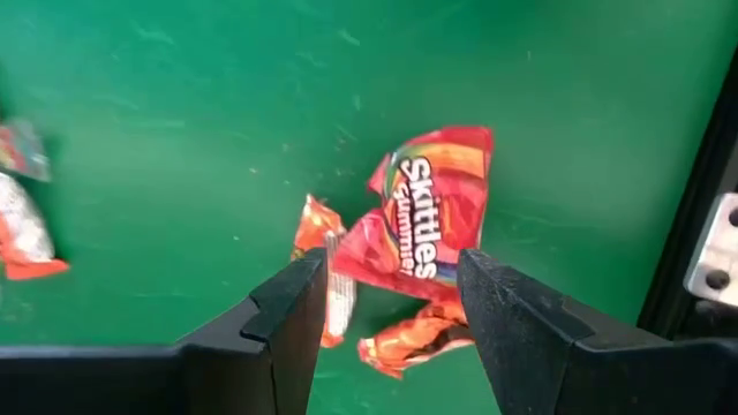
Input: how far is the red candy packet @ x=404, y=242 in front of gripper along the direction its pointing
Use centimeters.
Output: approximately 5.9 centimeters
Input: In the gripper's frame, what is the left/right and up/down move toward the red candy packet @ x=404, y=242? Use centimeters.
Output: right by 0.6 centimeters, then down by 2.1 centimeters
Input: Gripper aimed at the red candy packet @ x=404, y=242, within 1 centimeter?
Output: no
